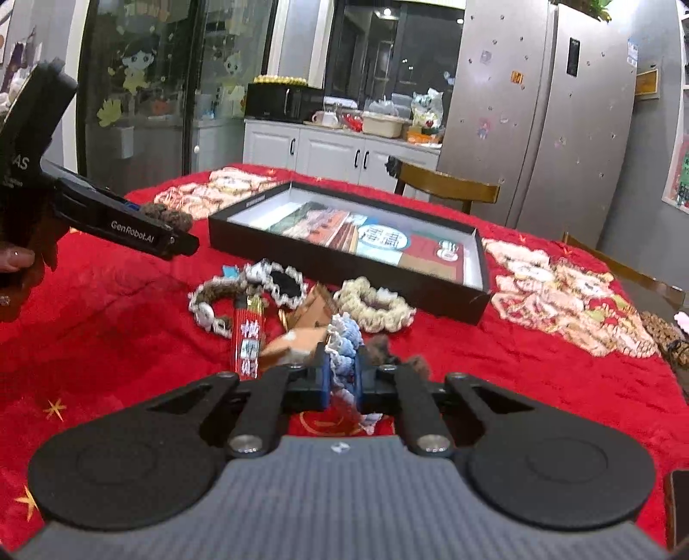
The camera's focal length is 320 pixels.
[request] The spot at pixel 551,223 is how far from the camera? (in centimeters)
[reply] 128.2
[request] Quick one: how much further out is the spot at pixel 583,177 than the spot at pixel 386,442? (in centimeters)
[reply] 107.8
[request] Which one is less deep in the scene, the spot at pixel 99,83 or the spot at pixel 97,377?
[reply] spot at pixel 97,377
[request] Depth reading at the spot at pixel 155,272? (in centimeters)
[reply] 30.5
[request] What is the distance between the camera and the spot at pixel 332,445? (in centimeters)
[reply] 5.7
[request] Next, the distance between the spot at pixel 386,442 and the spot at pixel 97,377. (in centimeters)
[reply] 22.6
